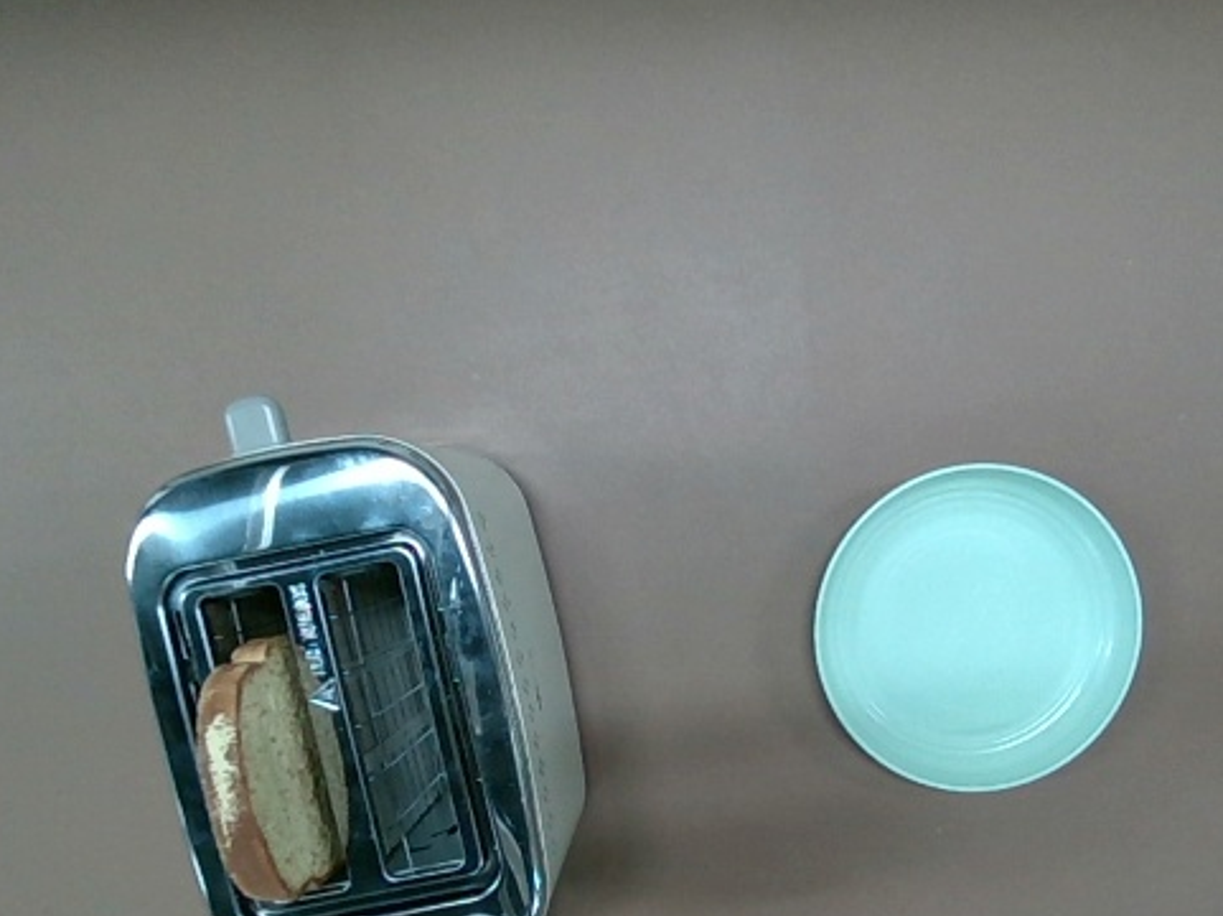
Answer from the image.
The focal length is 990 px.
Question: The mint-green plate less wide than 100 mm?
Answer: No

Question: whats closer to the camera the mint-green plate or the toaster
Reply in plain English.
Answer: In the depth comparison of the mint-green plate and the toaster, the closer one is the toaster.

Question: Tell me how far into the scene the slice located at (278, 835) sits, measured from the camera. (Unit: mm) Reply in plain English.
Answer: The picture puts the slice located at (278, 835) at a depth of 395 mm.

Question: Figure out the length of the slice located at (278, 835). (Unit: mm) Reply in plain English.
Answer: Physically, the slice located at (278, 835) is about 101 mm in length.

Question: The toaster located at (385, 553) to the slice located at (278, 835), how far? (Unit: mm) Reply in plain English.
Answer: In the real scene, the toaster located at (385, 553) and the slice located at (278, 835) are separated by 122 mm, point to point.

